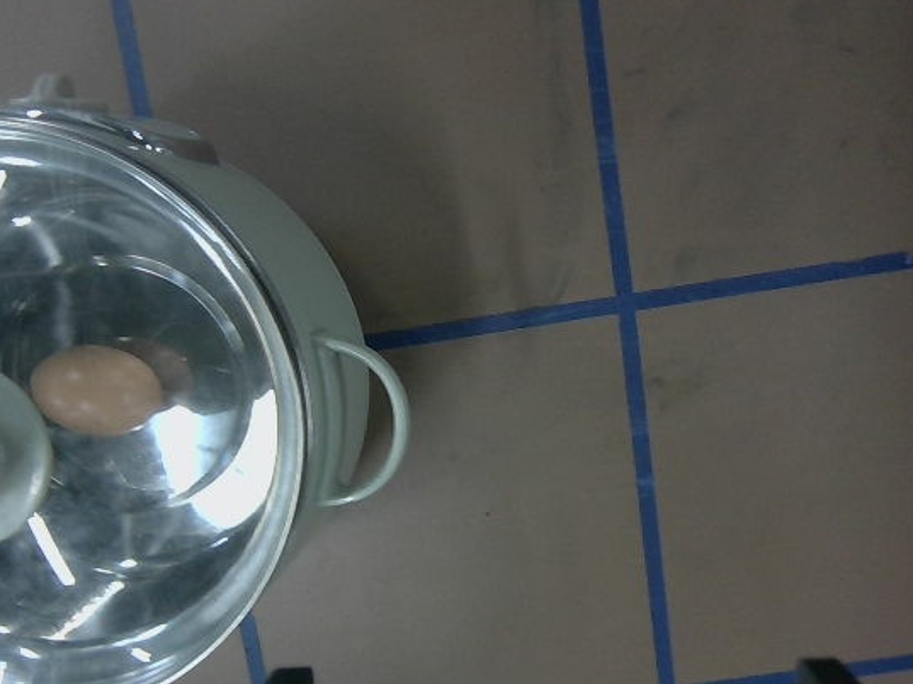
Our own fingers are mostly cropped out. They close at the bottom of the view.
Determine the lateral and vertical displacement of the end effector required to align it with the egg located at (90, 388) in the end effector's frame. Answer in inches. 7.9 left, 1.5 up
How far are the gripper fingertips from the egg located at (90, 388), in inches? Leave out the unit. 11.7
